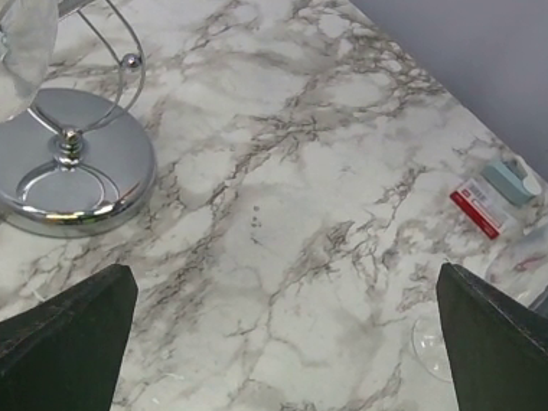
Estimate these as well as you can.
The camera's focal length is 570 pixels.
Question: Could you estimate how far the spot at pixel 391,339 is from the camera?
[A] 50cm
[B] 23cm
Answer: A

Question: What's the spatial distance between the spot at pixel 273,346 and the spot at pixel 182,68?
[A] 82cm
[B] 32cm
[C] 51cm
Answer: B

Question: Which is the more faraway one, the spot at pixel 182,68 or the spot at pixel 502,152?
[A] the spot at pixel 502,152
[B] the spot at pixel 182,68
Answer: A

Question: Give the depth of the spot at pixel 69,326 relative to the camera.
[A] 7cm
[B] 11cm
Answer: B

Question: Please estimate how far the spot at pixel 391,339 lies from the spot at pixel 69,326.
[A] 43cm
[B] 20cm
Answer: A

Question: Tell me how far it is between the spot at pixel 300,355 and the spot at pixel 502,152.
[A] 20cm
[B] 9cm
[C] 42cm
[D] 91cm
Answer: C

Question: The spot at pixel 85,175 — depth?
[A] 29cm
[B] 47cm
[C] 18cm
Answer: B

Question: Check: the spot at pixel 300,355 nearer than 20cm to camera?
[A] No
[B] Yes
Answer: A

